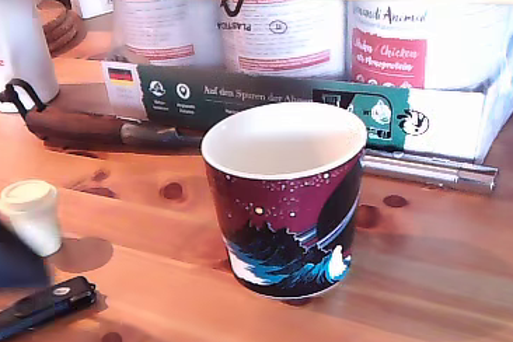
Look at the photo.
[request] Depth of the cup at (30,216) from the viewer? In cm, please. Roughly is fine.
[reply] It's about 40 cm away.
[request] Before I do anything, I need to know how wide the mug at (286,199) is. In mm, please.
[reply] My estimate is 75 mm.
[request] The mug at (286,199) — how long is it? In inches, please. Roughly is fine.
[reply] close to 4 in
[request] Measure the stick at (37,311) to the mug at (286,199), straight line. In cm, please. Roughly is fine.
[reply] Looks like 16 cm.
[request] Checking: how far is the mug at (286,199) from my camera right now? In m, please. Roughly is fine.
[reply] Estimated at 0.31 m.
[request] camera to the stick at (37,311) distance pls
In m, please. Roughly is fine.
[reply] It's about 0.36 m away.
